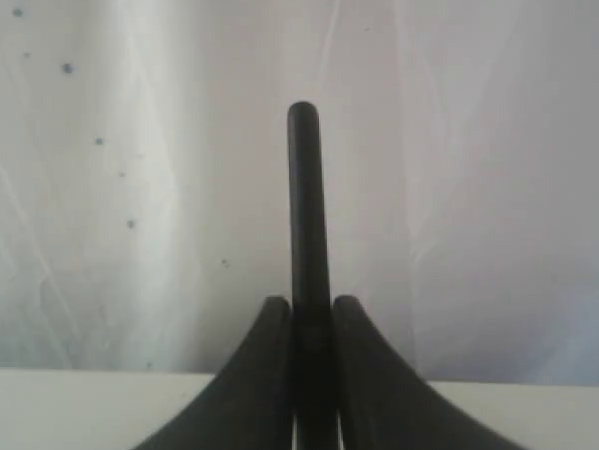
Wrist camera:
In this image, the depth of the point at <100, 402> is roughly 21 inches.
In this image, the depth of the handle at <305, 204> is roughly 5 inches.
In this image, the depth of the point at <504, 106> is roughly 18 inches.
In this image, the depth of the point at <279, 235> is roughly 22 inches.
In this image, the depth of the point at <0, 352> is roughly 29 inches.
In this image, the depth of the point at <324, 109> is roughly 19 inches.
